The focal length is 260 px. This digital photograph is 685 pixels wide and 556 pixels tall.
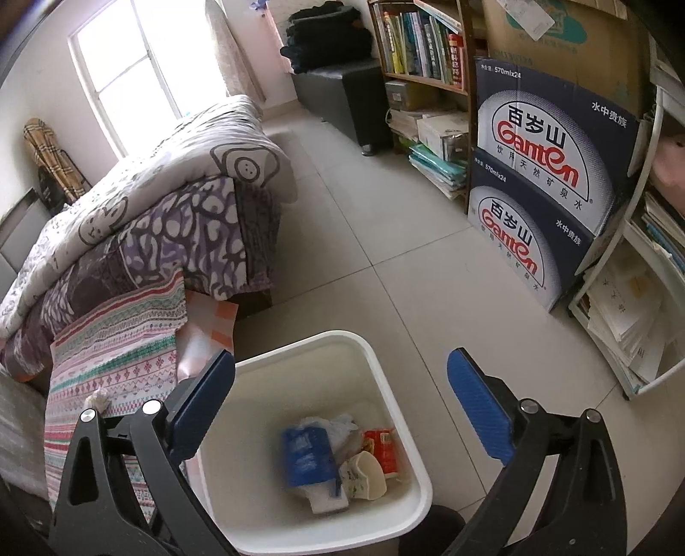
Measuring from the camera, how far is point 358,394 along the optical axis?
40.8 centimetres

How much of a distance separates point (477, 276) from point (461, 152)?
34.2 centimetres

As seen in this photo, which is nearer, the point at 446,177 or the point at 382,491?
the point at 382,491

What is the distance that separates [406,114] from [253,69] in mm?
1730

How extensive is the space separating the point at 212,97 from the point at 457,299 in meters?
2.479

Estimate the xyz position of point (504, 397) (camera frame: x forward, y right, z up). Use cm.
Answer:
(6.8, 5.3, -3.8)

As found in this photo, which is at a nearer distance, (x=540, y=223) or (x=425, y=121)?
(x=540, y=223)

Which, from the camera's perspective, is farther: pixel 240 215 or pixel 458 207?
pixel 458 207

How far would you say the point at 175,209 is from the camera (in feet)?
1.316

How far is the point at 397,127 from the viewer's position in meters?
0.850

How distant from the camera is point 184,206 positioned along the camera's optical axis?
0.401 m

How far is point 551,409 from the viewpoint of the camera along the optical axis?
0.352 m

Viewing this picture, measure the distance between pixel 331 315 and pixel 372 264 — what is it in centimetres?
17.3

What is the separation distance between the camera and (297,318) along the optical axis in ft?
2.042

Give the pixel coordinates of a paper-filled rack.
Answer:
[629,325]

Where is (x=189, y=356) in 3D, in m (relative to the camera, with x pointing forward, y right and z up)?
(0.311, -0.212, -0.107)

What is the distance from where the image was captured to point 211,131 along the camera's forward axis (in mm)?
502

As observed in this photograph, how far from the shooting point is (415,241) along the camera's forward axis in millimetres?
691
